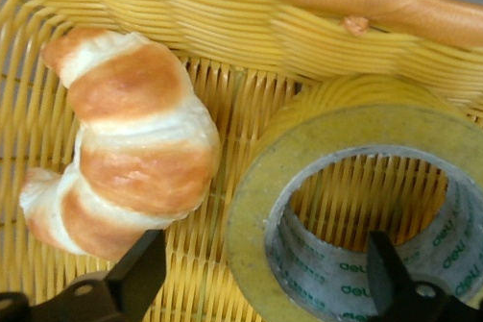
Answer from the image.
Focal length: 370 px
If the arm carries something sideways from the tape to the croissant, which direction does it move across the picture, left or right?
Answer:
left
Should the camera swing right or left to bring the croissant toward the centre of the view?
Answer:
left
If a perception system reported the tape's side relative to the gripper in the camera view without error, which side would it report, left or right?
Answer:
right
